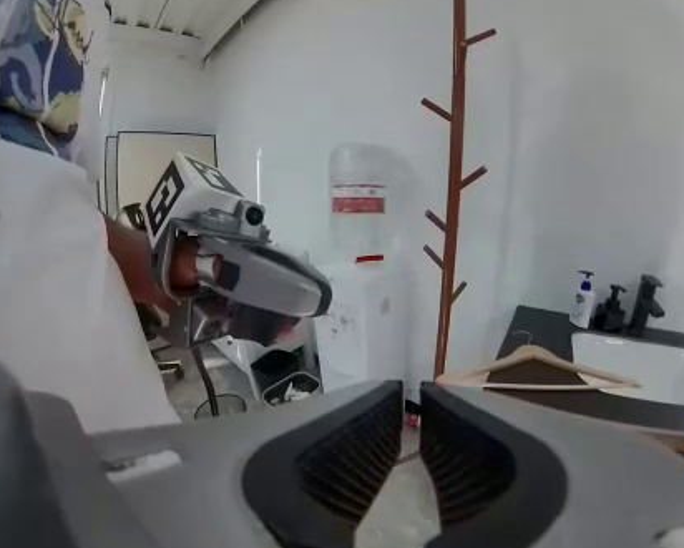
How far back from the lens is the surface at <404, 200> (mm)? about 968 millimetres
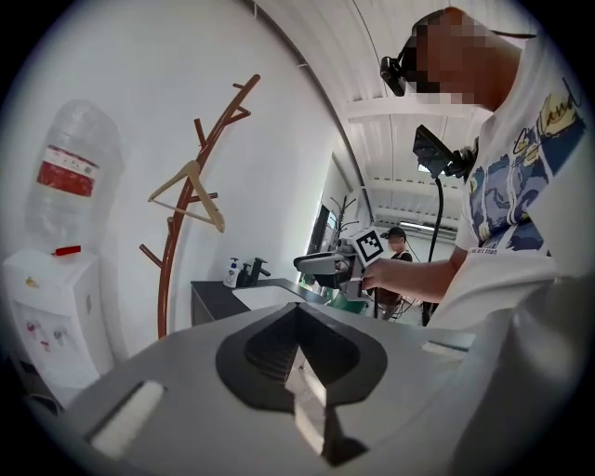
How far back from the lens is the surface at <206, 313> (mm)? about 469 millimetres
